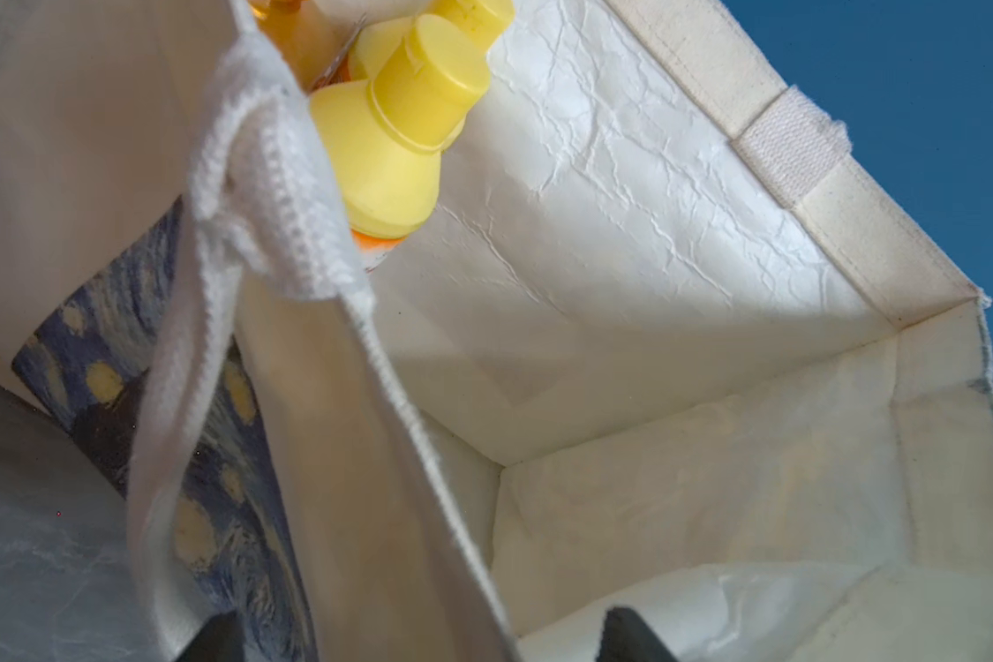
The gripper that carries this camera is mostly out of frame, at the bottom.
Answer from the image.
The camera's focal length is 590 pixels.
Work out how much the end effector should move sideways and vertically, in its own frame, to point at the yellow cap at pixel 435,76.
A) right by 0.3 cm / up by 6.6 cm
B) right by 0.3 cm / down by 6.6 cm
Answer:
A)
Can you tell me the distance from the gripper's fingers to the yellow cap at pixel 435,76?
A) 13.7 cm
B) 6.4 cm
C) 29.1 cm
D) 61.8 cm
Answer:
A)
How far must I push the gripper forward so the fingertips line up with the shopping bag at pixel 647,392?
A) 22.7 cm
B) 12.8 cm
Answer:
A)
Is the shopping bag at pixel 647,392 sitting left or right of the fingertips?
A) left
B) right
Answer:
B)
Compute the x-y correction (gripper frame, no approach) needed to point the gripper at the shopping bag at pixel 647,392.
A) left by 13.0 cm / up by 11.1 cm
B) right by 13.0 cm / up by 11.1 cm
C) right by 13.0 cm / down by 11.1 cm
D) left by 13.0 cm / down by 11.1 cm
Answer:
C)
